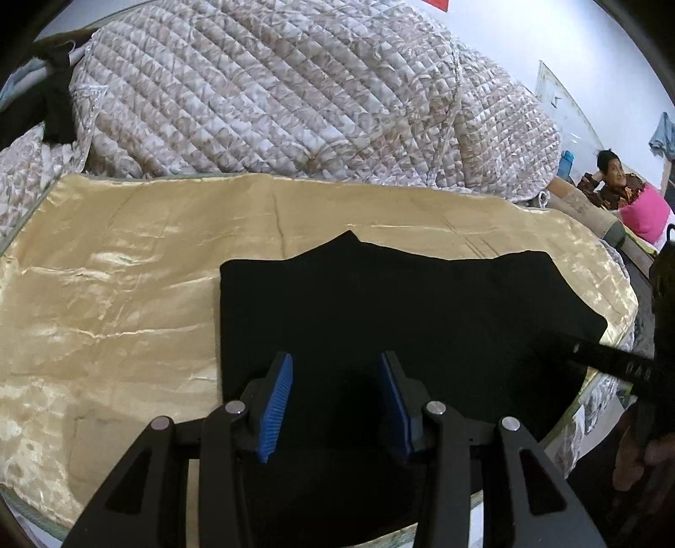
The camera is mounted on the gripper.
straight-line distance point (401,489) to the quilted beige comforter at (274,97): 21.2 in
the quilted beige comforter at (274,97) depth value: 14.5 in
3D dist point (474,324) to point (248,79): 20.1 in
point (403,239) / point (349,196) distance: 5.4 in
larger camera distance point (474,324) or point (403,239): point (403,239)
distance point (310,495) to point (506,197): 35.8 in
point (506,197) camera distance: 26.4 in
